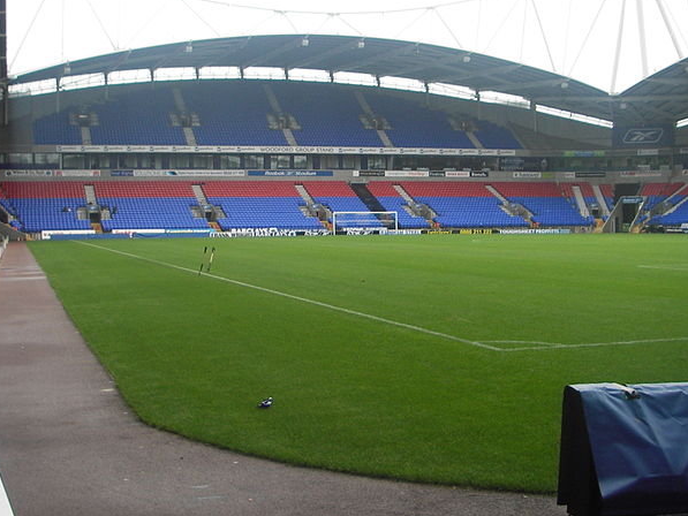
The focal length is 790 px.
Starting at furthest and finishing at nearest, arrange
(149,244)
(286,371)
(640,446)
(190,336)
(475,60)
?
(475,60)
(149,244)
(190,336)
(286,371)
(640,446)

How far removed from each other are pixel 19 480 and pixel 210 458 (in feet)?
5.32

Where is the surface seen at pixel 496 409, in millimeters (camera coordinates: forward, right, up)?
(8710, 1655, -1650)

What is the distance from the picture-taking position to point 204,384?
33.4 feet

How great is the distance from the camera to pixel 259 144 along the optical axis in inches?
3093

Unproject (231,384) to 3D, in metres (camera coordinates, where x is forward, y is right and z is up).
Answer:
(10.15, -1.45, -1.62)

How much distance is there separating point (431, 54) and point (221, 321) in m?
55.9

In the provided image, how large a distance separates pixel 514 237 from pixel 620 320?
149 ft

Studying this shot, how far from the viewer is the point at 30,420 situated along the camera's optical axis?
8.61m

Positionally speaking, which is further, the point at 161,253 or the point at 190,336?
the point at 161,253

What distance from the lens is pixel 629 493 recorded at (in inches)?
214

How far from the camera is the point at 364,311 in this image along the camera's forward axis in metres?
17.1

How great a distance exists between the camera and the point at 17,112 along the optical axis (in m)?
70.9

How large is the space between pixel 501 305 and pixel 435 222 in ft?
193

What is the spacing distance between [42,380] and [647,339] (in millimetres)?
9384

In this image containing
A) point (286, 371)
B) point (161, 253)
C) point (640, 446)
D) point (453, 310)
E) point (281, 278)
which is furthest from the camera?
point (161, 253)

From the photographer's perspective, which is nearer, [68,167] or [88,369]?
[88,369]

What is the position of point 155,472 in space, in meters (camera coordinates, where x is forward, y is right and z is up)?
(6.81, -1.63, -1.85)

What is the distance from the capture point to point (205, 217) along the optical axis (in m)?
72.5

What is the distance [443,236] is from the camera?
6351cm

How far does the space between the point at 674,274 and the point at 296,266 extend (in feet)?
43.3

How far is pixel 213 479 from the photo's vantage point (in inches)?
261

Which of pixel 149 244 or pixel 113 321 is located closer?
pixel 113 321
